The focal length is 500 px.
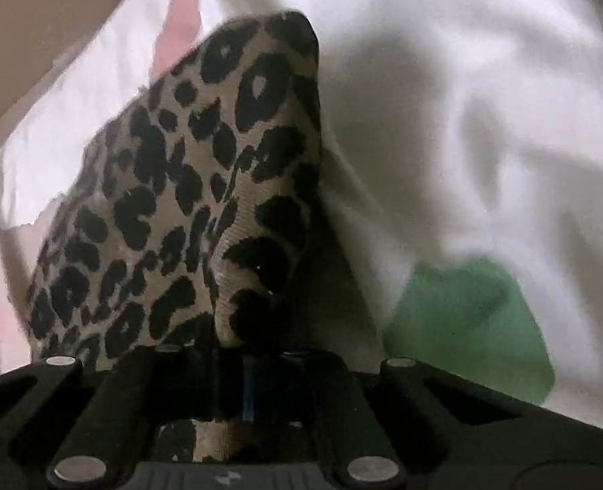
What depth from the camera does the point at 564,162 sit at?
12.2cm

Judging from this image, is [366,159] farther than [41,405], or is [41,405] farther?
[366,159]

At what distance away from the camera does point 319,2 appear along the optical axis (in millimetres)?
193

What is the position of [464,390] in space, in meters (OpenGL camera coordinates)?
(0.029, -0.025, -0.081)

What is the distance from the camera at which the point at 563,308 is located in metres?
0.11

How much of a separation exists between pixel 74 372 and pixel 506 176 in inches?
4.67

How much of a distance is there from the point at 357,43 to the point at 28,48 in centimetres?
39.4

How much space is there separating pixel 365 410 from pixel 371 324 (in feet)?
0.24

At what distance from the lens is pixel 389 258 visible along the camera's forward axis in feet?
0.49

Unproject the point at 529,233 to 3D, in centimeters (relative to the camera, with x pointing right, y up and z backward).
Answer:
(6.0, 0.2, -12.1)

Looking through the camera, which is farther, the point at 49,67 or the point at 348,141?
the point at 49,67

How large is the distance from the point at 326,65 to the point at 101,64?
22.1 cm

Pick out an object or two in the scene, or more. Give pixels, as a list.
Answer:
- cloth (183, 209)

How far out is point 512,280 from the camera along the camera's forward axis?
12.2 centimetres

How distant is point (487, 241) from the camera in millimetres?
129

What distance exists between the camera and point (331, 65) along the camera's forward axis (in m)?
0.18

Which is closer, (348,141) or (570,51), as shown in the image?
(570,51)

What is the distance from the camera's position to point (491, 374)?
0.12 m
